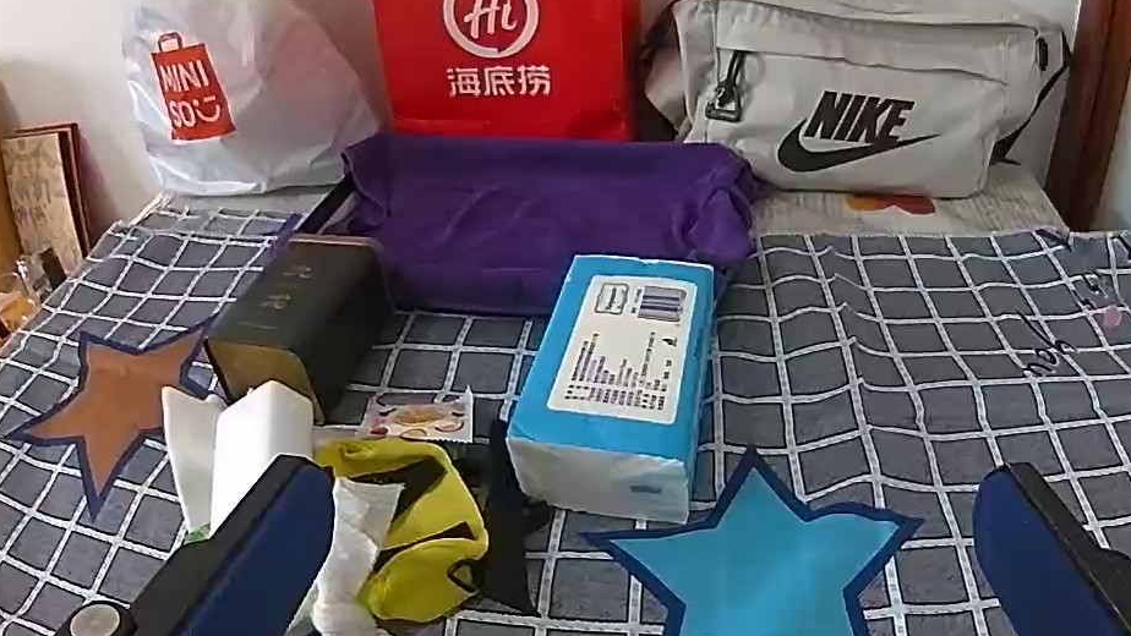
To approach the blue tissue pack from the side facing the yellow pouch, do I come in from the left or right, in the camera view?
left
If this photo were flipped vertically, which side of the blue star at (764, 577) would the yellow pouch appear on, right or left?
left
